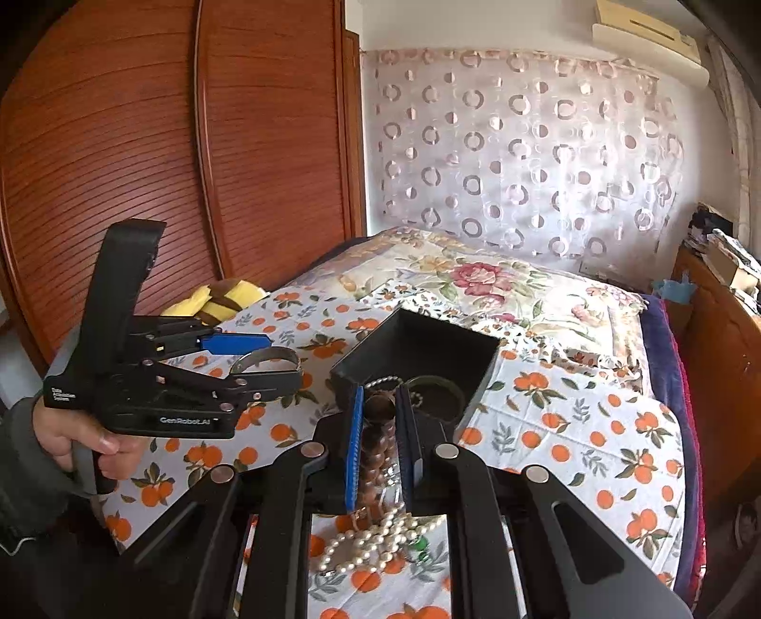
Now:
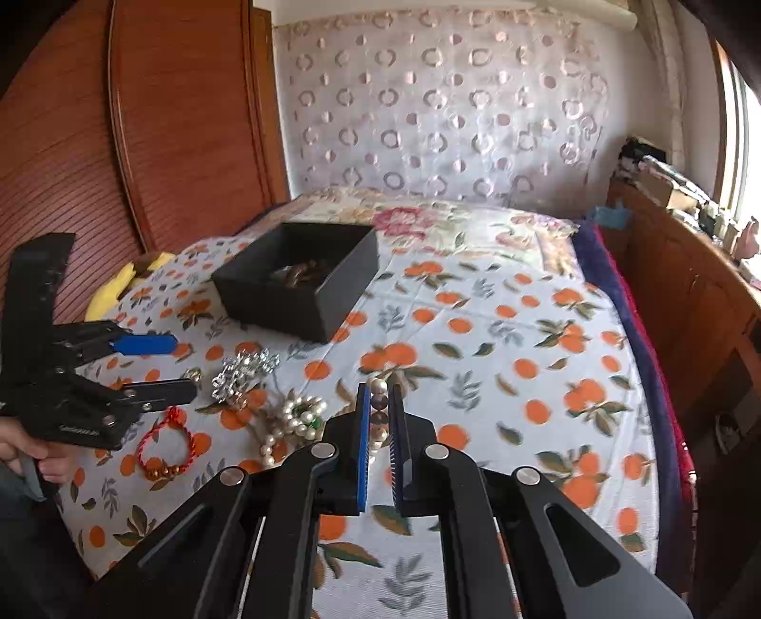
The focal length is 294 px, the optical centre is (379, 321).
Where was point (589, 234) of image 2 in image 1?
[657, 313]
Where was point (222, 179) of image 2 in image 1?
[305, 206]
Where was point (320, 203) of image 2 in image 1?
[402, 246]
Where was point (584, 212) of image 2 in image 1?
[652, 281]
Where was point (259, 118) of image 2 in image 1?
[348, 148]
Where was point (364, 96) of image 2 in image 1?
[449, 137]
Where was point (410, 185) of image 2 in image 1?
[487, 234]
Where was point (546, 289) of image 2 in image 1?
[631, 413]
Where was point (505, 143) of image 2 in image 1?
[584, 202]
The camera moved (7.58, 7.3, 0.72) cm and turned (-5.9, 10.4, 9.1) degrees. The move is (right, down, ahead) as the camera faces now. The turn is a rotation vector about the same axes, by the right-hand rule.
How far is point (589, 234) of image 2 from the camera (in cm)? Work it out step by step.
Match in image 1: (657, 313)
Lens distortion: too large to triangulate
Depth ≈ 97.9 cm
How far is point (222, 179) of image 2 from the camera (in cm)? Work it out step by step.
Match in image 1: (305, 206)
Lens distortion: too large to triangulate
Depth ≈ 100.0 cm
